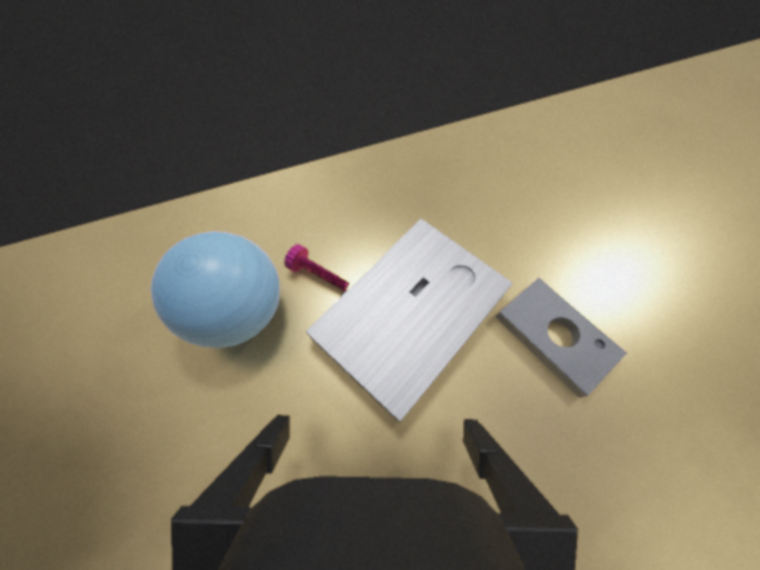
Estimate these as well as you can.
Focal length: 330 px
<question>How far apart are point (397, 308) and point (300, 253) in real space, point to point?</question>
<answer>76 mm</answer>
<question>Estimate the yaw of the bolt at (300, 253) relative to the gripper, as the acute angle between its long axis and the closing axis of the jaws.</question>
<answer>30 degrees</answer>
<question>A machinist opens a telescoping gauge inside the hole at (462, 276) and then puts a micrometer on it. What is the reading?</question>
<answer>17 mm</answer>
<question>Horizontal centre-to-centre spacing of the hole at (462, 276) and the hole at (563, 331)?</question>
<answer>69 mm</answer>
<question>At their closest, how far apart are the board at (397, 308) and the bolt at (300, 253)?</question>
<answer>5 mm</answer>
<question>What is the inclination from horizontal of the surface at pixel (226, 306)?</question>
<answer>50 degrees</answer>
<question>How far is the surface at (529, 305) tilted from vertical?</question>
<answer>90 degrees</answer>
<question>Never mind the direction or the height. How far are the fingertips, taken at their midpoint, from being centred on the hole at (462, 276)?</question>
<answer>104 mm</answer>
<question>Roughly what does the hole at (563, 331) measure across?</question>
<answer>19 mm</answer>
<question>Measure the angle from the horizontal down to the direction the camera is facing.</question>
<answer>65 degrees</answer>
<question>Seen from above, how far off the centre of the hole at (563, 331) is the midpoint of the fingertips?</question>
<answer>126 mm</answer>
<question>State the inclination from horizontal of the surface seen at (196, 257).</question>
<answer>7 degrees</answer>
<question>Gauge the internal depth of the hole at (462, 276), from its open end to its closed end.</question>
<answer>3 mm</answer>
